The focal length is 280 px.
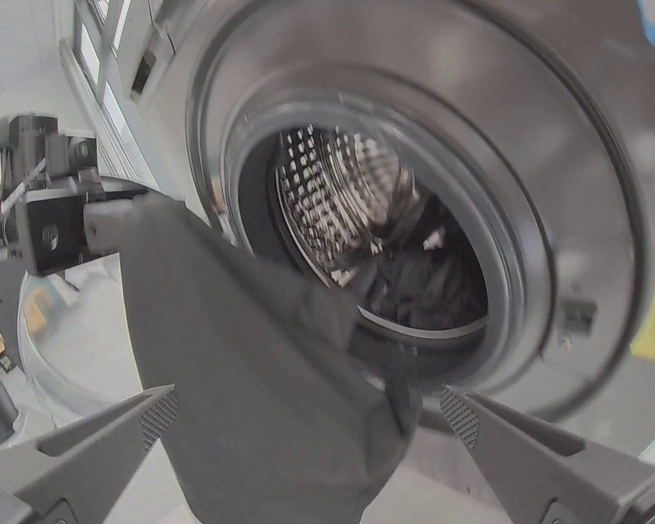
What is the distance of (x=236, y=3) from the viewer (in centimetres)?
13.8

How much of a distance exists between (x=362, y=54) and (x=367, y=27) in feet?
0.052

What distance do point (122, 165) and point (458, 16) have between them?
3.753m

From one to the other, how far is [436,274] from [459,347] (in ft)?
0.331

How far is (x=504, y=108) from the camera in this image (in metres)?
0.106

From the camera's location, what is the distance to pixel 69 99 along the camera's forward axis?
2195 mm

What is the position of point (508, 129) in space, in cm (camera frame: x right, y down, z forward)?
(8.5, -6.0, 11.1)

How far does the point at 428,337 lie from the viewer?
35.1 cm

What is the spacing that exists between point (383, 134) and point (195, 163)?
0.270 m

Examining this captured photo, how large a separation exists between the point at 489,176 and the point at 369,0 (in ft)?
0.351

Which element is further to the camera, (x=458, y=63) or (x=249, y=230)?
(x=249, y=230)

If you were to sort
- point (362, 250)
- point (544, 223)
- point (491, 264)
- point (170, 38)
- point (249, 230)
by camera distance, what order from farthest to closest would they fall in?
point (362, 250)
point (249, 230)
point (170, 38)
point (491, 264)
point (544, 223)

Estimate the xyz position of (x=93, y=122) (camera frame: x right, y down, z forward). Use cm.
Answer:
(-267.2, -159.3, 236.4)

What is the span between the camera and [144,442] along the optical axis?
0.227 ft

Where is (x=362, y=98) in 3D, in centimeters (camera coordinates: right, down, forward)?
(2.2, -9.3, 14.7)

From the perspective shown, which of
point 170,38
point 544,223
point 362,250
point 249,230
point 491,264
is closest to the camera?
point 544,223

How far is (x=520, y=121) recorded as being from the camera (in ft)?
0.343

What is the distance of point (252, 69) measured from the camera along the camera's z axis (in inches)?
7.26

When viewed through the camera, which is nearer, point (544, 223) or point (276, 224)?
point (544, 223)

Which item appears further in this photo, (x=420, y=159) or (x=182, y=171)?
(x=182, y=171)

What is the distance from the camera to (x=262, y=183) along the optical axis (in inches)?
13.12

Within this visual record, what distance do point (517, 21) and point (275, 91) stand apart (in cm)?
16.4

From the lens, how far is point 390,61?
0.126m
